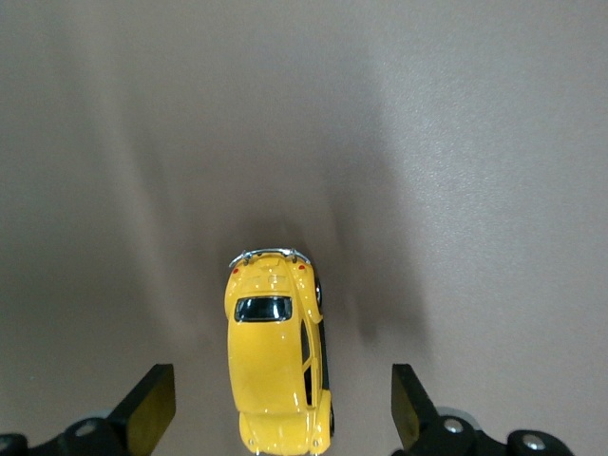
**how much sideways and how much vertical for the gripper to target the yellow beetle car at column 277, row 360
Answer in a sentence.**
You'd go 0.2 centimetres to the left and 0.6 centimetres up.

